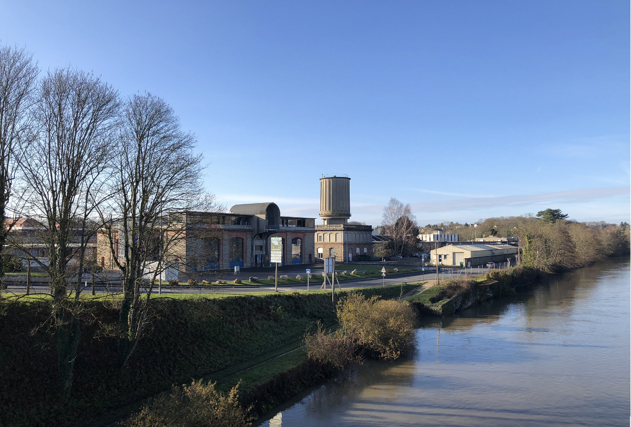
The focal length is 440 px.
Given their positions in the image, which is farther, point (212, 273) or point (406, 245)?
point (406, 245)

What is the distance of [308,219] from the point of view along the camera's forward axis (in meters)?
62.5

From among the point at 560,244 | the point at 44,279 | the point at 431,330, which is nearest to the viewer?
the point at 44,279

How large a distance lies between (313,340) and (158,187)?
1099cm

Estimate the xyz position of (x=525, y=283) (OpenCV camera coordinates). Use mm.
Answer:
(27979, 9350, 58969)

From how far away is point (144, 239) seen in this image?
17.1 meters

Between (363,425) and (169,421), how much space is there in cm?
700

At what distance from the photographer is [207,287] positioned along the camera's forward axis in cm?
2948

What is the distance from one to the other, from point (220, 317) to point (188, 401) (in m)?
9.07

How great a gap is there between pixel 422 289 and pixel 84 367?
3309cm

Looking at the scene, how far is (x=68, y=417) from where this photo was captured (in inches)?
552

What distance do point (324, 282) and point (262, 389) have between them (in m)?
20.3

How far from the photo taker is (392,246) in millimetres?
78938

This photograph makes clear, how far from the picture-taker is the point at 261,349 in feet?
77.0

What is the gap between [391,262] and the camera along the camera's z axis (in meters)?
72.7

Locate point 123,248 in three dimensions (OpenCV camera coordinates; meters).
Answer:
(-10.39, 1.91, 23.86)

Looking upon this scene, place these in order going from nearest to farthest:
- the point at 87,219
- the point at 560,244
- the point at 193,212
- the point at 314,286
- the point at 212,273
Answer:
1. the point at 87,219
2. the point at 193,212
3. the point at 212,273
4. the point at 314,286
5. the point at 560,244

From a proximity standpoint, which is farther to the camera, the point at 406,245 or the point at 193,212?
the point at 406,245

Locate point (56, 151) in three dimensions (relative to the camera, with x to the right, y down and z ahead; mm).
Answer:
(-8476, -2018, 14461)

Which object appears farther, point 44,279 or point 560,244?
point 560,244

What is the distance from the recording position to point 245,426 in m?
15.2

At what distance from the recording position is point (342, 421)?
16.6 meters

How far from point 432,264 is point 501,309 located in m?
24.0
